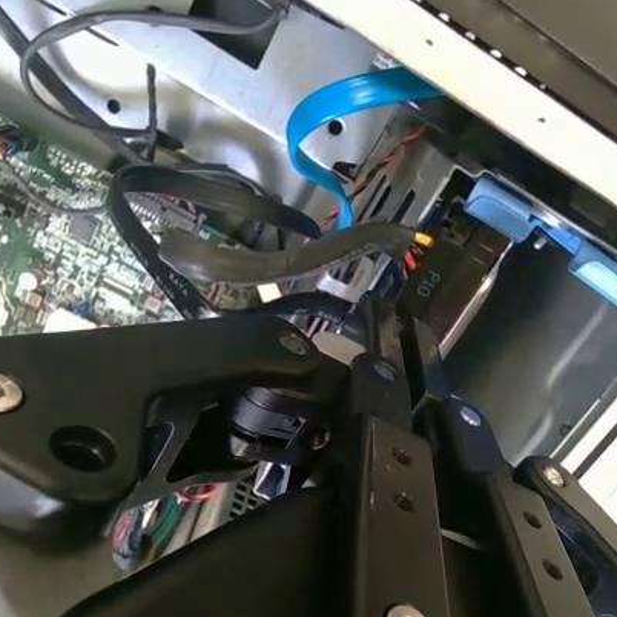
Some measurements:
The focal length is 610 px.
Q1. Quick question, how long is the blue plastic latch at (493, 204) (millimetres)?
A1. about 18 millimeters

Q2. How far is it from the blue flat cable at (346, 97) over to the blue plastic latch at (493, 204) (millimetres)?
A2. about 43 millimeters

